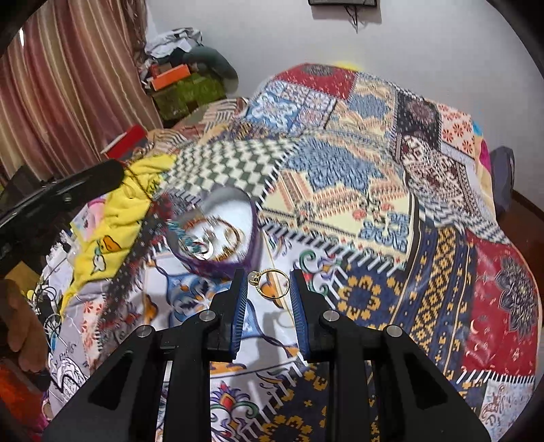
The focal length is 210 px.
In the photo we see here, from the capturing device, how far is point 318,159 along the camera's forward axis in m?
0.255

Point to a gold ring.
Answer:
(275, 295)

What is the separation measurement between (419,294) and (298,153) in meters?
0.224

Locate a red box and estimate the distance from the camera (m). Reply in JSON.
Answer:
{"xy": [125, 139], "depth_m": 0.937}

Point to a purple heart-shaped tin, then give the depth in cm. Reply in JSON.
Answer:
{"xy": [250, 245], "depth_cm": 18.8}

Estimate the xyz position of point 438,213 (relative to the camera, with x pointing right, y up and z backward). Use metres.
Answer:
(0.228, 0.016, -0.206)

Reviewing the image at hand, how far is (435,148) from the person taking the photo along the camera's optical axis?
37.7cm

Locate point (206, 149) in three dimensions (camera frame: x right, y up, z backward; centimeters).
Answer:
(-10.7, 13.7, -35.7)

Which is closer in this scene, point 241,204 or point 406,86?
point 241,204

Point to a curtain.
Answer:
(68,85)

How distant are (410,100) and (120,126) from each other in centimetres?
194.6

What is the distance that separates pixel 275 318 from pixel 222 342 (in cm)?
11.7

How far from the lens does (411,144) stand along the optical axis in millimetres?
395

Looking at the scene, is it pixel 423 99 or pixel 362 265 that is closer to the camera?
pixel 362 265

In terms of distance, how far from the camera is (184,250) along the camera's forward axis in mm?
202

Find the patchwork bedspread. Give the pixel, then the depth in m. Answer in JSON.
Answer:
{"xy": [374, 203], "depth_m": 0.208}

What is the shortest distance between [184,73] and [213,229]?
4.898 feet

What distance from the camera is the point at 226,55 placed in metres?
1.247

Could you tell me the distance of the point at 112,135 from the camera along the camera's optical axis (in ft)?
4.256

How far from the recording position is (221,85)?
1.461 metres

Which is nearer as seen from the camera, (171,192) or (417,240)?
(417,240)

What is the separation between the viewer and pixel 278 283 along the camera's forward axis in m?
0.198
